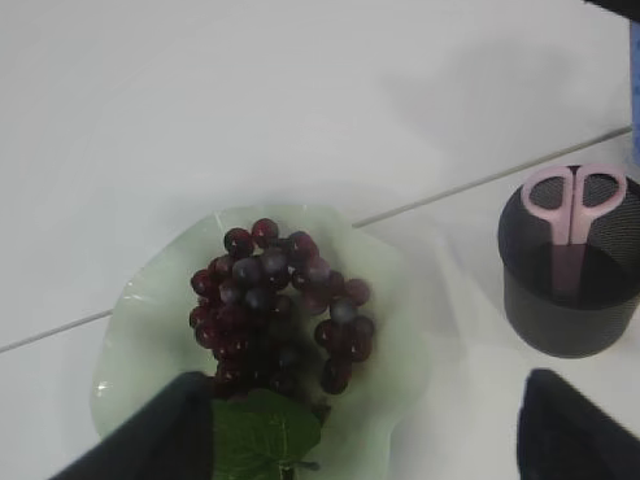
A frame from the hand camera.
What's the range from the camera to the plate seen at <386, 384>?
(1) 0.401 metres
(2) 0.074 metres
(3) 0.129 metres
(4) 0.228 metres
(1) 0.401 metres

Of pixel <353, 138> and pixel <617, 317>, which has the smaller depth?
(1) pixel <617, 317>
(2) pixel <353, 138>
(1) pixel <617, 317>

Range to pixel <358, 1>?
(1) 0.580 metres
(2) 0.148 metres
(3) 0.293 metres
(4) 0.075 metres
(1) 0.580 metres

Say the depth of pixel <614, 401>.
(1) 0.243 metres
(2) 0.383 metres
(2) 0.383 metres

